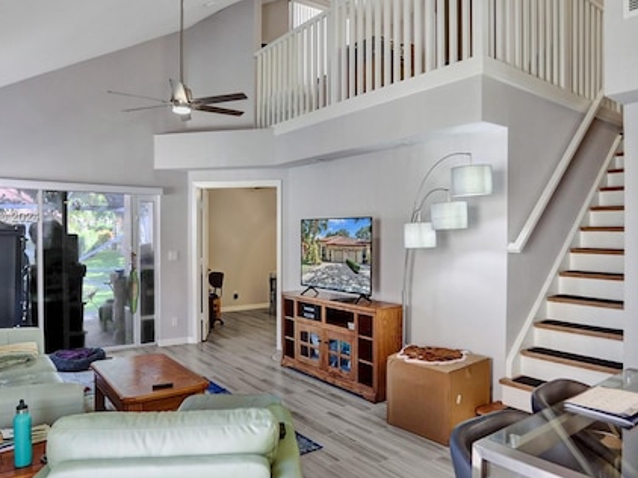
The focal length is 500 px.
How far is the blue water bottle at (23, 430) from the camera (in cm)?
214.5
